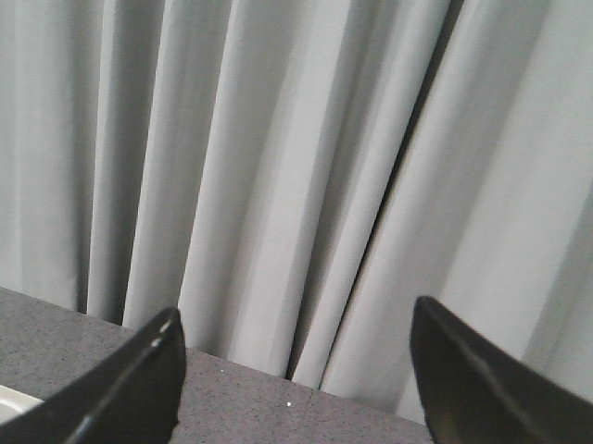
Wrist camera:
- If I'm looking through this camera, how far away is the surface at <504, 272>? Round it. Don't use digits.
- sixty centimetres
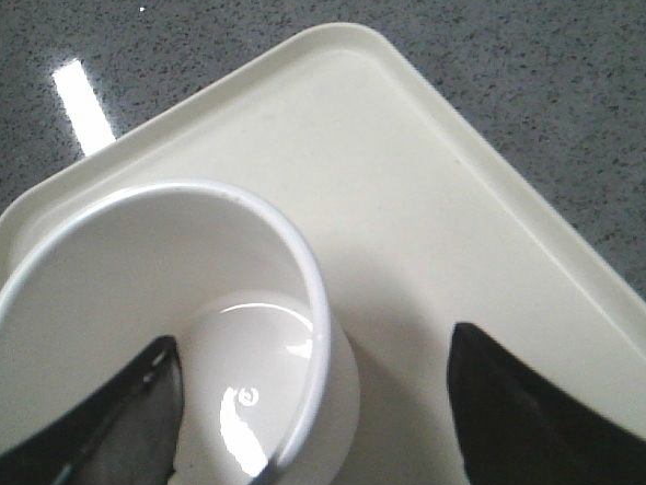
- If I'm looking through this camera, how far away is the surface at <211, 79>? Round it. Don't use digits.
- thirty centimetres
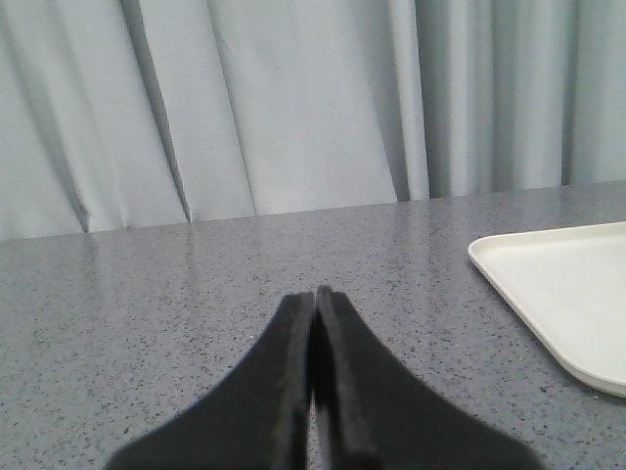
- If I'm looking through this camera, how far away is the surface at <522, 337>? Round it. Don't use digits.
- thirty centimetres
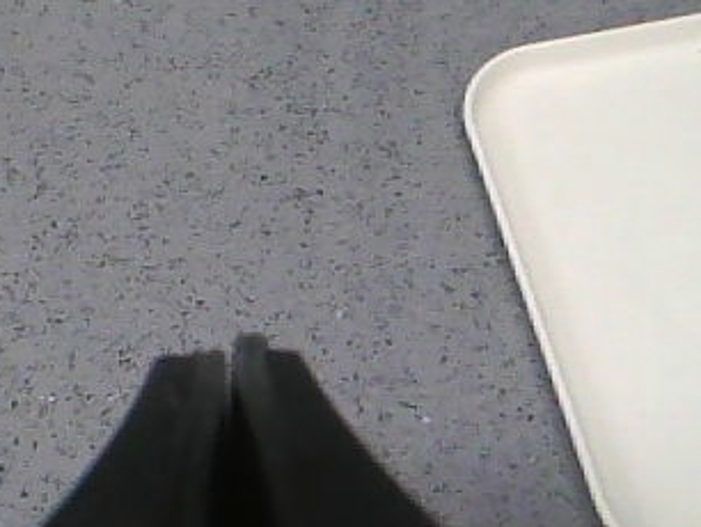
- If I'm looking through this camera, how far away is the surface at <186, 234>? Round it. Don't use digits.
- forty-five centimetres
